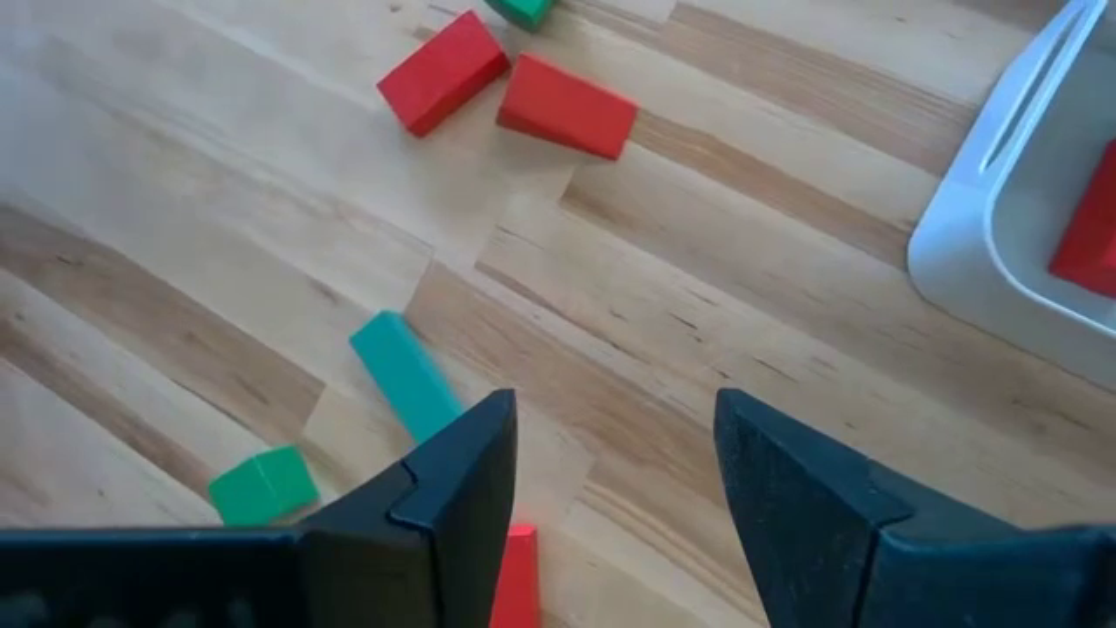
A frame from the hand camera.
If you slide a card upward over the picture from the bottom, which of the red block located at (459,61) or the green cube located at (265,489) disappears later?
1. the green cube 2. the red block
2
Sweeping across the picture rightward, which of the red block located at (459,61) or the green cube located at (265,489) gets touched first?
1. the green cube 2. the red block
1
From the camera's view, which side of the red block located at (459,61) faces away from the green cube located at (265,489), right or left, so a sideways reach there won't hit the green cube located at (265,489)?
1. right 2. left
1
